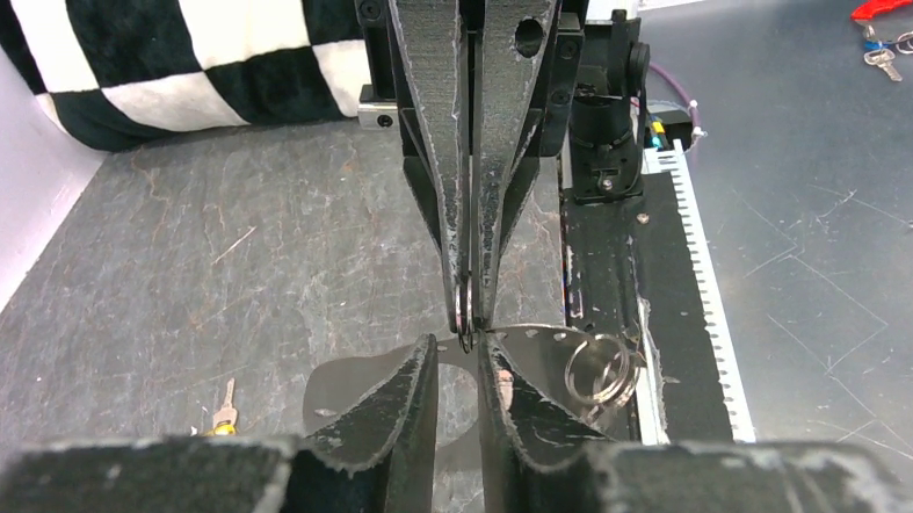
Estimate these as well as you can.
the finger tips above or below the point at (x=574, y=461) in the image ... above
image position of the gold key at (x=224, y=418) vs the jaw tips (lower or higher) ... lower
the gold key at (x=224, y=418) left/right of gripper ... left
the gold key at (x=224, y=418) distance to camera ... 46.9 cm
